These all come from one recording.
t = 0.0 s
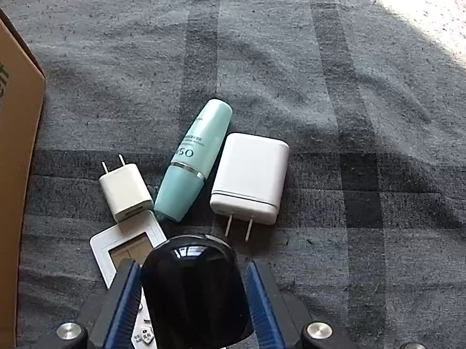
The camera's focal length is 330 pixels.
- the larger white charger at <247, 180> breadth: 1.7 inches.
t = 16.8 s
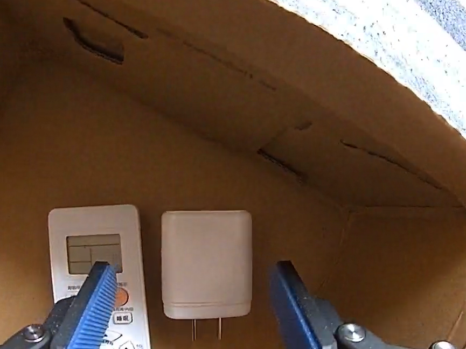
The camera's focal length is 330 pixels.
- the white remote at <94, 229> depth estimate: 6.1 inches.
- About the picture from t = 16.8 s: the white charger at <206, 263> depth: 5.7 inches.
